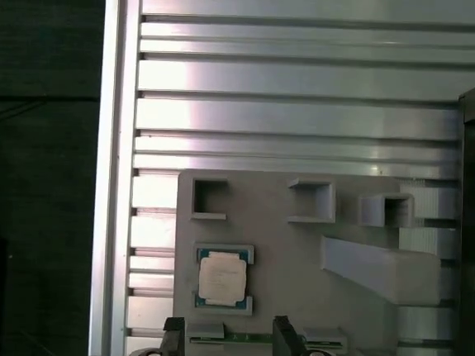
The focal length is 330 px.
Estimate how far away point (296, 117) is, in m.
0.330
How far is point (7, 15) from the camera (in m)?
1.234
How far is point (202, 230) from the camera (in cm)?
32.0
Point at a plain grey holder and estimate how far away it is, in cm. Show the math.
Location: (387, 210)
Endpoints: (360, 208), (414, 210)
Apparent size = √((414 - 360)² + (210 - 208)²) = 54 px
True size ≈ 4.6 cm
Depth = focal length × true size / apparent size = 330 × 4.6 / 54 = 28.1 cm
